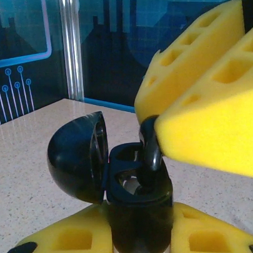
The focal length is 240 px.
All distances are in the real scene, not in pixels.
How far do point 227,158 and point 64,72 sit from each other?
0.79 metres

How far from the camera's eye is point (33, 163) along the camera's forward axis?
47.7 centimetres

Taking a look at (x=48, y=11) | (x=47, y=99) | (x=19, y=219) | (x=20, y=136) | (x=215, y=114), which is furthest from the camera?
(x=47, y=99)

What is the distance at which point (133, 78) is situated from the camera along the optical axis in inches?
29.32

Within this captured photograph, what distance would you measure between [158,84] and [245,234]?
2.24 inches

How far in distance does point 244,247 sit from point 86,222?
45mm

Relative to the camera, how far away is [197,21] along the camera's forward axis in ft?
0.35

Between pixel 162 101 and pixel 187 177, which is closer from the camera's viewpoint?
pixel 162 101

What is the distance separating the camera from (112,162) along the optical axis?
91 millimetres

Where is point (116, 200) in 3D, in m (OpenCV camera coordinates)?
(-0.003, 0.022, 0.074)

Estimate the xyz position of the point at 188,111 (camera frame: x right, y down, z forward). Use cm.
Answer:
(1.8, -0.4, 6.8)

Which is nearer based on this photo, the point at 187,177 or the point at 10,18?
the point at 187,177

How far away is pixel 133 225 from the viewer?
0.07 metres

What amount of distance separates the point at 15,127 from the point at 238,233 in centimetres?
63.5

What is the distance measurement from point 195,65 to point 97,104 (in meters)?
0.74

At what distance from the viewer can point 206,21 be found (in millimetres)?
103

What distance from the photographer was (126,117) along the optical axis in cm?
68.3

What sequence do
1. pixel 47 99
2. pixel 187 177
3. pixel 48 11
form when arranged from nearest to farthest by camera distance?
1. pixel 187 177
2. pixel 48 11
3. pixel 47 99

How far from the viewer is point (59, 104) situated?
772 mm

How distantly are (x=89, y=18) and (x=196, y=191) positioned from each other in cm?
59.5

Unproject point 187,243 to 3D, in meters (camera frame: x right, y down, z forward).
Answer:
(0.016, 0.031, 0.063)

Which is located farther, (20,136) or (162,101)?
(20,136)

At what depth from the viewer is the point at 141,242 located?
2.97 inches
